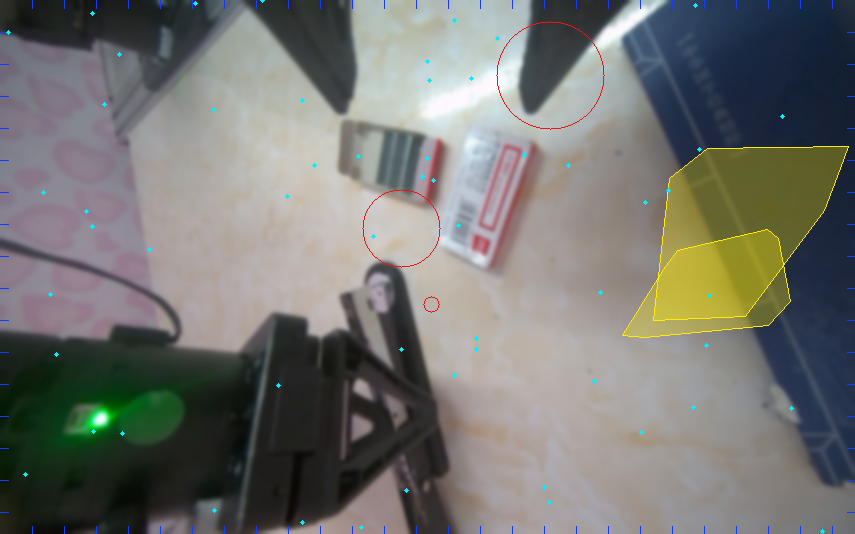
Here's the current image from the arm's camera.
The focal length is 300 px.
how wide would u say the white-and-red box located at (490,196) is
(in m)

0.039 metres

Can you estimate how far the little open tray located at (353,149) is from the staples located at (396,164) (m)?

0.047 metres

